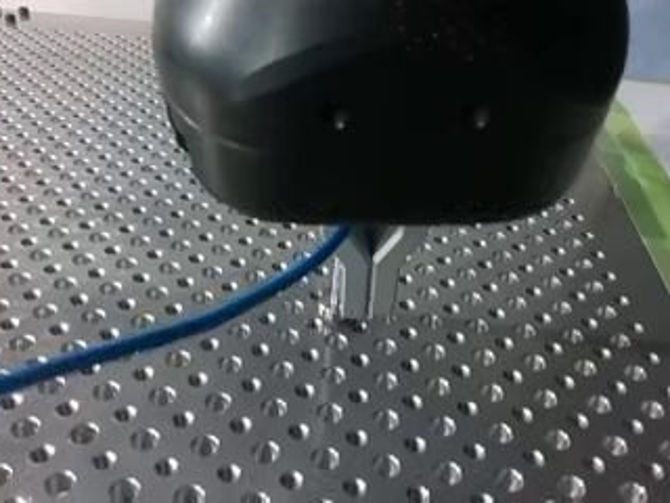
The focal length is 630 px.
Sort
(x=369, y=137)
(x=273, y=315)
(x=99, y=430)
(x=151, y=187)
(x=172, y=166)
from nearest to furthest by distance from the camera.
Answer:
(x=369, y=137)
(x=99, y=430)
(x=273, y=315)
(x=151, y=187)
(x=172, y=166)

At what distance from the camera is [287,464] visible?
0.668 ft

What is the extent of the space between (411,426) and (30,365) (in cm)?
14.0

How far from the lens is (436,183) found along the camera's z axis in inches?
3.35

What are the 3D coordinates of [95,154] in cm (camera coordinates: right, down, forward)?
(-14.6, -5.9, 38.8)

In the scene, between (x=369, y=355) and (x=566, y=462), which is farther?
(x=369, y=355)

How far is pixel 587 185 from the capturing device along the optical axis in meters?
0.405

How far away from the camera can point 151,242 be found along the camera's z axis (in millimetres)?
310

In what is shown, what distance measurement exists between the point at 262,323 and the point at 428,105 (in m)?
0.200

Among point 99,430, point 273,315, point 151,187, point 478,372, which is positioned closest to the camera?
point 99,430

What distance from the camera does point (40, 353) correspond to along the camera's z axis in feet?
0.781

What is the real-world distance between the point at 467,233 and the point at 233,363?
0.510 feet

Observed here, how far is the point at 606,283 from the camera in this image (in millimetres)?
310

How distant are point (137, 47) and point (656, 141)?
44.6cm

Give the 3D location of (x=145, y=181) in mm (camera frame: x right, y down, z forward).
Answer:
(-109, -40, 365)

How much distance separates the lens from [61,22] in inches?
25.10

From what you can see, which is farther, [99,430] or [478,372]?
[478,372]

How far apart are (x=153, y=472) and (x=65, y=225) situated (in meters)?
0.165

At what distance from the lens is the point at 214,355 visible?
244 millimetres

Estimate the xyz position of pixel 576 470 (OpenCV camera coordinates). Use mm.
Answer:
(80, 73, 211)

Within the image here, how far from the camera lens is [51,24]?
0.629 metres

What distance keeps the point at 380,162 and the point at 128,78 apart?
47.7 cm

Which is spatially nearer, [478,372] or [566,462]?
[566,462]
